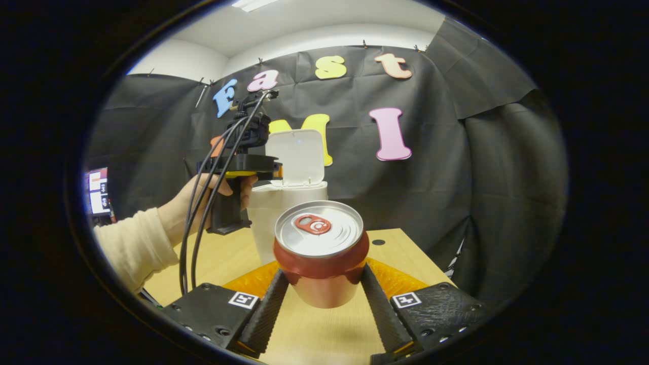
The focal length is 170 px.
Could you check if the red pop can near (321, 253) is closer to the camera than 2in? no
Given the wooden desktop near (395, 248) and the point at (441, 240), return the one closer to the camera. the wooden desktop near (395, 248)
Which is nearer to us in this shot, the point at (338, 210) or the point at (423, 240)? the point at (338, 210)
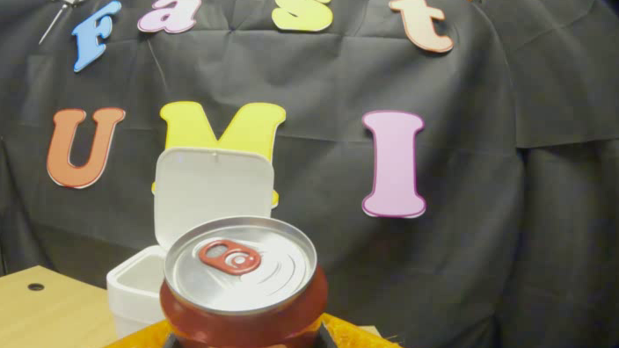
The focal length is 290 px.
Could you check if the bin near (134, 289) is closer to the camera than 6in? no
